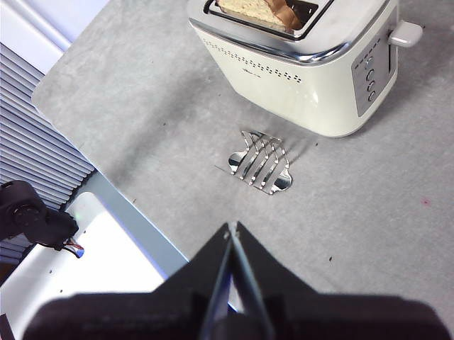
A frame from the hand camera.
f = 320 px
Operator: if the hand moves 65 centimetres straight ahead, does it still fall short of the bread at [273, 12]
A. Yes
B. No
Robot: B
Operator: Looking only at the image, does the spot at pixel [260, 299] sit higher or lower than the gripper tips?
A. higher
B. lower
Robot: B
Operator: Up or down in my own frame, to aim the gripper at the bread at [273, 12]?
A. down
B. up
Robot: B
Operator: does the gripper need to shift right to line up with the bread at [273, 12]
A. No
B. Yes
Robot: B
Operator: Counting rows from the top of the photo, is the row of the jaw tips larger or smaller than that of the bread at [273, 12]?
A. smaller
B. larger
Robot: B
